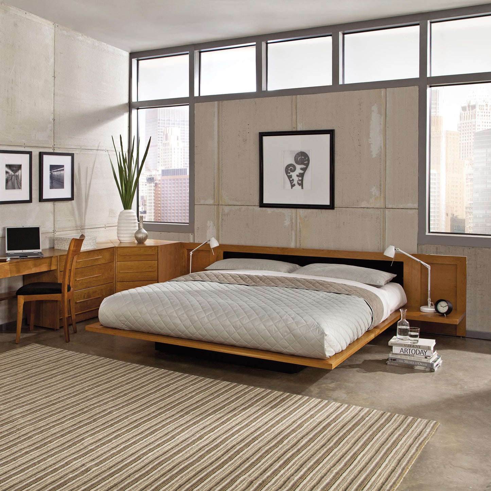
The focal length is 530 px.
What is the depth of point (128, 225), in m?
5.96
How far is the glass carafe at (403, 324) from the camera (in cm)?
413.7
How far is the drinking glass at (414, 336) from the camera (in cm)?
414.5
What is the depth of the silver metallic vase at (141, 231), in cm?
587.1
